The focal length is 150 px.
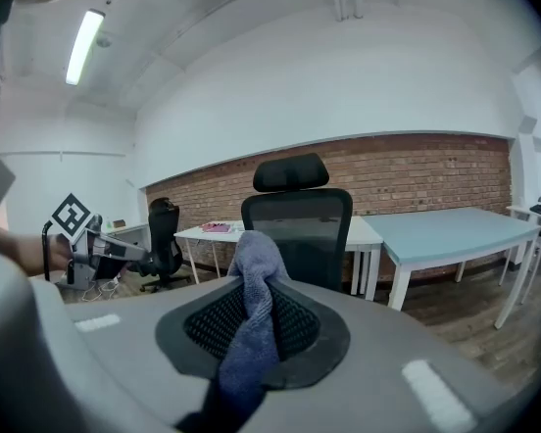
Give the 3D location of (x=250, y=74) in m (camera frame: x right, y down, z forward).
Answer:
(-0.176, -1.420, 1.109)

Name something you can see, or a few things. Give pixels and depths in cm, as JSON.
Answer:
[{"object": "chair", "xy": [299, 219], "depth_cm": 65.6}, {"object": "cloth", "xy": [256, 260], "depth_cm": 10.7}]

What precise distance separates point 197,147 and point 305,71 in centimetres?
138.3

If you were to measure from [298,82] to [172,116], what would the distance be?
1745 millimetres

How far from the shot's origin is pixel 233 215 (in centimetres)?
164.1

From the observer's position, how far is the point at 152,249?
1159mm

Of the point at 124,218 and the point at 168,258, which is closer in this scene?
the point at 168,258

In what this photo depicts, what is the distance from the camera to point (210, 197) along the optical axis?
172.4 centimetres

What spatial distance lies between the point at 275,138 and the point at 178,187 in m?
1.603

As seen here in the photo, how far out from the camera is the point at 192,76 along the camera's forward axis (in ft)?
4.381

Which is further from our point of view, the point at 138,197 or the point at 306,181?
the point at 138,197

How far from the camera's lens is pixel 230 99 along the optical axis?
123.6 centimetres

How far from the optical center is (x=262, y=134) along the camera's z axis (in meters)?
1.221

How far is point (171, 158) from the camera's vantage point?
1.700 metres

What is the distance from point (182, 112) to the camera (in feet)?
4.881

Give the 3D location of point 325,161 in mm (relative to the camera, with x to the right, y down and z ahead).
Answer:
(485, -473, 1200)

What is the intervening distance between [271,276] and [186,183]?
7.051 ft

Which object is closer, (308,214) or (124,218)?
(308,214)
